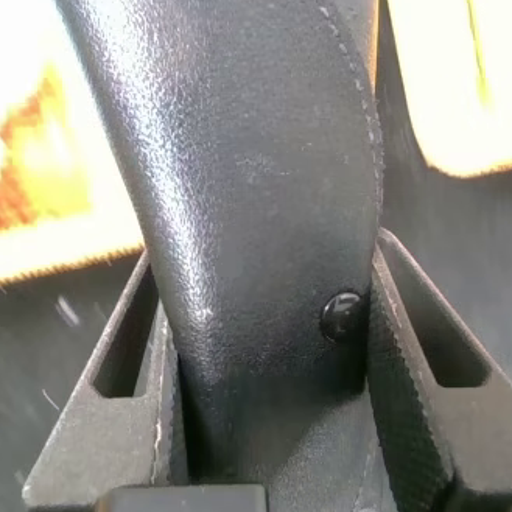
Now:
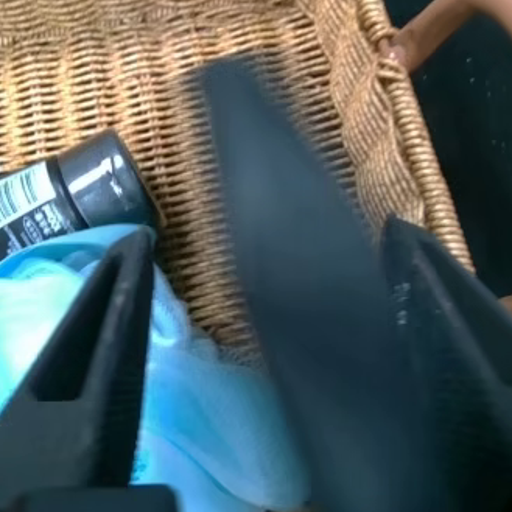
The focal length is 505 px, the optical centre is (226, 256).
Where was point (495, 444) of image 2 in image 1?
on the gripper
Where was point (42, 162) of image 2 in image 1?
out of view
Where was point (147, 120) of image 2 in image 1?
out of view
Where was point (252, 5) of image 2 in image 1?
out of view
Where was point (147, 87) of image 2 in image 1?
out of view
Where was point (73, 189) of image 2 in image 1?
out of view
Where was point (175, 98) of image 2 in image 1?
out of view
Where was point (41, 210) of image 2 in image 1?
out of view
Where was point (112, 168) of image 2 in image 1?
out of view
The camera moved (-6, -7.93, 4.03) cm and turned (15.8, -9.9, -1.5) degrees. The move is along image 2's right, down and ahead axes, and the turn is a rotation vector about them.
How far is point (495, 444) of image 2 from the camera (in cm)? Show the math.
Same point in image 1: it moves with the camera, so can't triangulate
Depth ≈ 7.3 cm
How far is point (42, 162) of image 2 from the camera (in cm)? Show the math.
Same point in image 1: out of view, so can't triangulate
Depth ≈ 20.1 cm
